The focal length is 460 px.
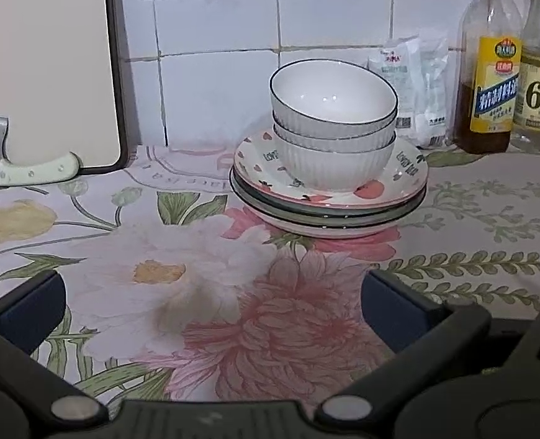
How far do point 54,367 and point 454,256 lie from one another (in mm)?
347

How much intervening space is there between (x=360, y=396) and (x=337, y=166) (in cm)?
37.0

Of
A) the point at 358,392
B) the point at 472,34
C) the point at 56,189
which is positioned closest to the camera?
the point at 358,392

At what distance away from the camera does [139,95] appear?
0.570 m

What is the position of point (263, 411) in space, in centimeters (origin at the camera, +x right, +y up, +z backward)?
(0.0, -2.8, -6.3)

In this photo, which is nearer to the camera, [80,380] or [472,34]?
[80,380]

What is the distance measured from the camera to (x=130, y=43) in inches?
20.95

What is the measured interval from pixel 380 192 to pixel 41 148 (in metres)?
0.407

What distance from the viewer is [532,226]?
446mm

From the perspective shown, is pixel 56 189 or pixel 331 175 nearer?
pixel 331 175

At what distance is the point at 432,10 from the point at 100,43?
0.431 metres

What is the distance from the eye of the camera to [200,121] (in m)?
0.598

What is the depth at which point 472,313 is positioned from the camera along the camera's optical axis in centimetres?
8.9

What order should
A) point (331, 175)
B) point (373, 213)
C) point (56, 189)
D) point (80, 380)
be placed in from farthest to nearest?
point (56, 189), point (331, 175), point (373, 213), point (80, 380)

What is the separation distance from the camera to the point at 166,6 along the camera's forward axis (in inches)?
20.24

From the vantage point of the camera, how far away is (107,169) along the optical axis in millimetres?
547

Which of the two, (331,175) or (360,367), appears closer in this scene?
(360,367)

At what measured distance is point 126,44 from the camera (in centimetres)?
53.3

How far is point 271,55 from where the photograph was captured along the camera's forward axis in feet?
1.850

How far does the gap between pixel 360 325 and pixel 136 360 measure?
0.540 ft

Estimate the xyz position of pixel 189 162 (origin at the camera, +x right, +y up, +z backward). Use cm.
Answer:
(-10.1, 7.1, -57.2)

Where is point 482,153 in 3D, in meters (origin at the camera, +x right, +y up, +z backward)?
(0.299, 0.084, -0.597)

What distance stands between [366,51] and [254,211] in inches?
11.45
